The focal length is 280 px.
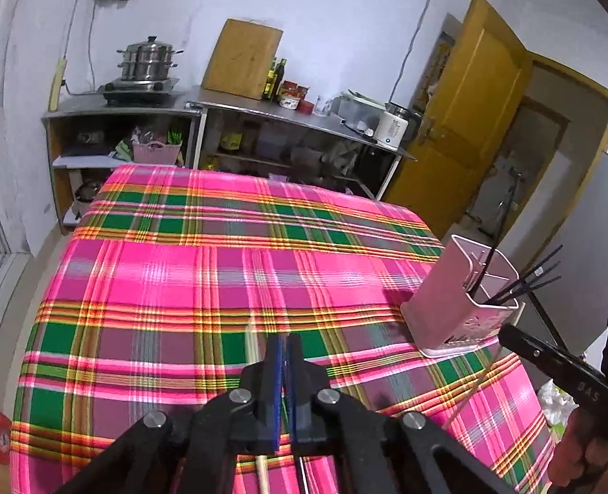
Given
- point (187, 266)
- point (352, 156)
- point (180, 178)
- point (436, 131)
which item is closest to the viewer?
point (187, 266)

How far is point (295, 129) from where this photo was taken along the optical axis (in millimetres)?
1491

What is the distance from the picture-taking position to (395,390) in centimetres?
27.7

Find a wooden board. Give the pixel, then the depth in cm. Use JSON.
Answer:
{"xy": [241, 58], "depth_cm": 119.1}

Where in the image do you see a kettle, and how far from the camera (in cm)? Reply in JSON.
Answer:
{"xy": [392, 127], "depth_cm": 126.7}

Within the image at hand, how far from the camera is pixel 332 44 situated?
4.237 ft

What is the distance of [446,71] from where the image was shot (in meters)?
1.180

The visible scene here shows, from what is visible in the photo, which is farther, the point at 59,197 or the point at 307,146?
the point at 307,146

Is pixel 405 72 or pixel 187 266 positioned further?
pixel 405 72

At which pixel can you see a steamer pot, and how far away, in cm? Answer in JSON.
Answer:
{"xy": [148, 62], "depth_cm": 84.9}

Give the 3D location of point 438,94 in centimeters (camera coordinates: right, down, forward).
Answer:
(77.7, -88.9, 126.4)

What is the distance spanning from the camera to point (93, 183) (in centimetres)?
106.9

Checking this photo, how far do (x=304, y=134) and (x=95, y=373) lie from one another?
1.568 metres

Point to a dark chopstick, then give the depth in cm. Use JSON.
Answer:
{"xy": [304, 490], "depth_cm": 16.6}

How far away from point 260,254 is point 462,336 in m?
0.314

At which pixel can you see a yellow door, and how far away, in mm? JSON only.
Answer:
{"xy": [463, 109], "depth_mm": 1351}

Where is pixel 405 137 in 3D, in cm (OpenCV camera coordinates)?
(54.6, -59.3, 132.6)

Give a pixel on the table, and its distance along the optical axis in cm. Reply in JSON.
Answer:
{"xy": [199, 280], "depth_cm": 31.0}

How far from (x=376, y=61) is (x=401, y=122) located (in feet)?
1.847

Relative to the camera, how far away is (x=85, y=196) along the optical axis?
106.4cm

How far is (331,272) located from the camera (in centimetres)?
40.4

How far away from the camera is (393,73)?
1.480 m

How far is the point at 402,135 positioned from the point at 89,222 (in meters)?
1.408
